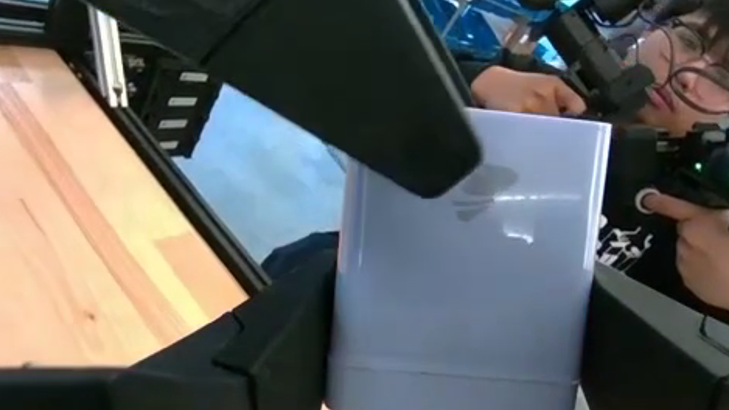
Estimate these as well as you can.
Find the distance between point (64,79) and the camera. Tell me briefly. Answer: The z-distance from the camera to point (64,79) is 0.568 m.
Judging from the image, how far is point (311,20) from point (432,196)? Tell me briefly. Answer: The Euclidean distance from point (311,20) to point (432,196) measures 0.034 m.
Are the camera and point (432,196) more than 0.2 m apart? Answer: No
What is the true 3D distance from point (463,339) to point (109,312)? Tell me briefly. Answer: The distance from point (463,339) to point (109,312) is 0.375 m.
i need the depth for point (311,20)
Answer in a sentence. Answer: As far as I can tell, point (311,20) is 0.065 m from the camera.
